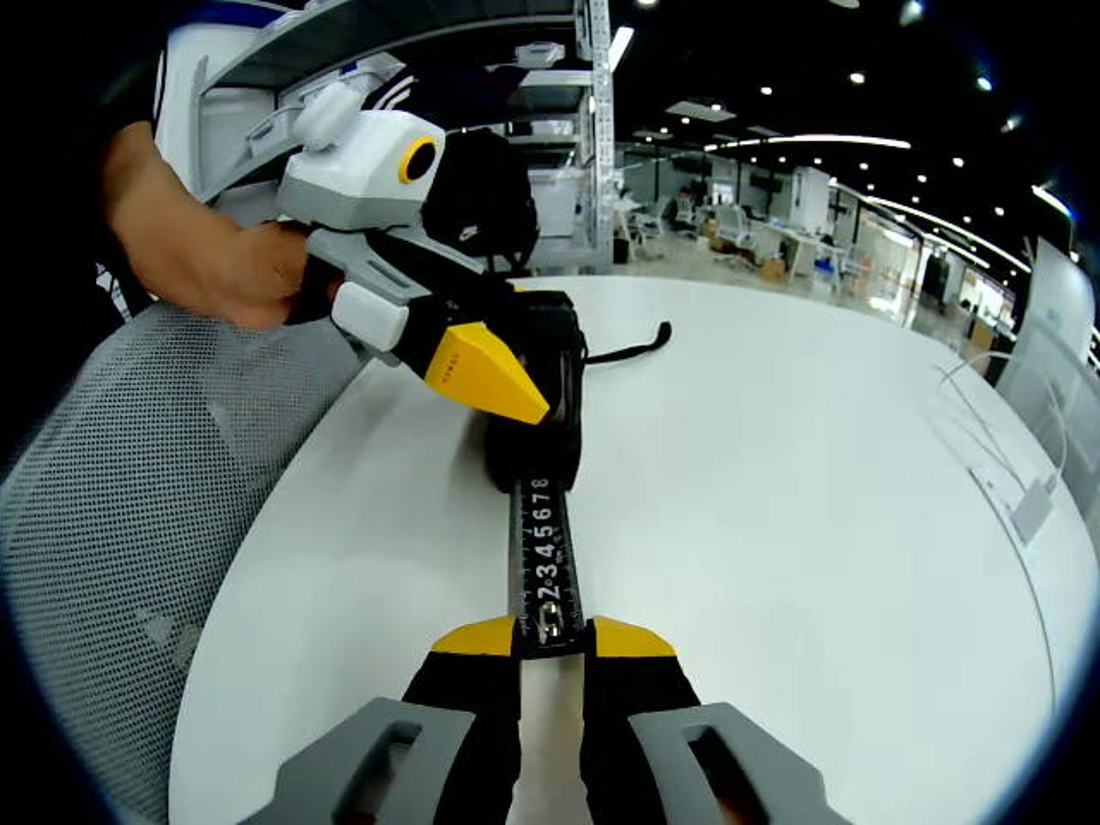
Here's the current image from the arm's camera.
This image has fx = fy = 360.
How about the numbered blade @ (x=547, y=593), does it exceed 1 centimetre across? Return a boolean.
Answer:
True
